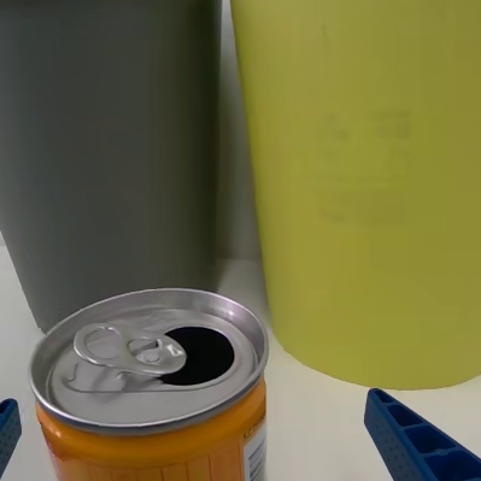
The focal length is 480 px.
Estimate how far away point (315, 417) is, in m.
0.264
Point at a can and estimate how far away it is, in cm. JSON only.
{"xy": [156, 434], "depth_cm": 8.2}
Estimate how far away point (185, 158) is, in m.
0.308
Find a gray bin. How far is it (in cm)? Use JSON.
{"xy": [93, 142], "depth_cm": 27.5}
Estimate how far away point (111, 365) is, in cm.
9.8
